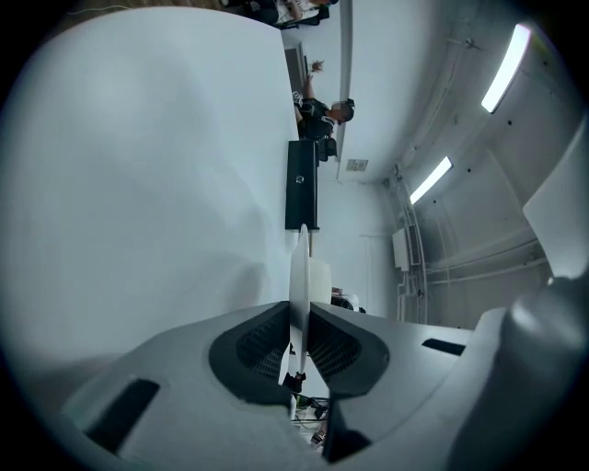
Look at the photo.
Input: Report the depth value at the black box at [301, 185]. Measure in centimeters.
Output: 32cm
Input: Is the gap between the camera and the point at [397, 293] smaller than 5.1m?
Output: yes
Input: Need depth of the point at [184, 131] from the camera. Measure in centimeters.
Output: 7cm
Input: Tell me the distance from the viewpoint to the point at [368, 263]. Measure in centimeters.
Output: 314cm
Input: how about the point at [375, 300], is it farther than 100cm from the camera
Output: yes
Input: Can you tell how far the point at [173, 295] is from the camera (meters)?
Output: 0.07m
